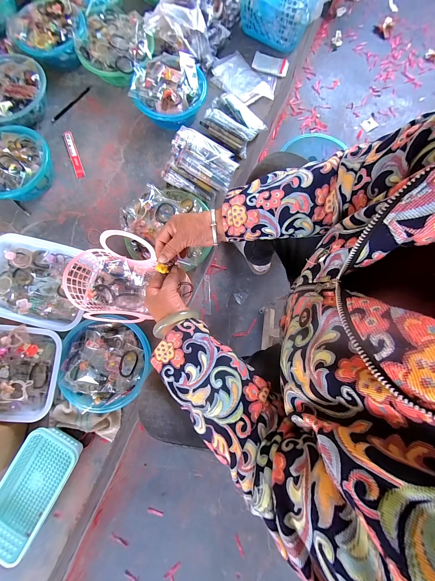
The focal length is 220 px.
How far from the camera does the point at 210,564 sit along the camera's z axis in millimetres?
691

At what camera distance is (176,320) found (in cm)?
33.4

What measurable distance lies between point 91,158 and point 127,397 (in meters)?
0.729

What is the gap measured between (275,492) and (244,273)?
0.700 m

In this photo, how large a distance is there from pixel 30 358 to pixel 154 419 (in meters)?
0.419

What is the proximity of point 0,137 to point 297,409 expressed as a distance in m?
1.010

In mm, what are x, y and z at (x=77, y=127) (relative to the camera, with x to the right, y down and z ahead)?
(-474, -551, 761)

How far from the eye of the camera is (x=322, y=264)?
0.258 metres

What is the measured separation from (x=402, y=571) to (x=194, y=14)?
120.2cm

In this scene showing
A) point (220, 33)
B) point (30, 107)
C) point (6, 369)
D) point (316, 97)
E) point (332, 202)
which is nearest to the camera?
point (332, 202)

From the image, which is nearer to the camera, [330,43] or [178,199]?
[178,199]

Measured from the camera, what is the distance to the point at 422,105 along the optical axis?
102.2 centimetres

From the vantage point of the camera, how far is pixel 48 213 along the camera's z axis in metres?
0.692

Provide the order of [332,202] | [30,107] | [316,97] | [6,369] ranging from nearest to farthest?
[332,202], [6,369], [30,107], [316,97]

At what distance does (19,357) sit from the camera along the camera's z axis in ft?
1.767

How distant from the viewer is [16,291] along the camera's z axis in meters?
0.589

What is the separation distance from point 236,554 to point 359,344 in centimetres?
97.2

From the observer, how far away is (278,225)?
13.81 inches

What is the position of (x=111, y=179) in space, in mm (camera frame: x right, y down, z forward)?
(-338, -352, 714)

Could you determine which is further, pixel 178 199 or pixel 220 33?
pixel 220 33

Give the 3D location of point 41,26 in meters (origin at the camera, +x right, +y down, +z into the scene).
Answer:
(-0.566, -0.847, 0.722)

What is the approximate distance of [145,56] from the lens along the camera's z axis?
2.367 ft

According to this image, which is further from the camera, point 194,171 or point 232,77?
point 232,77
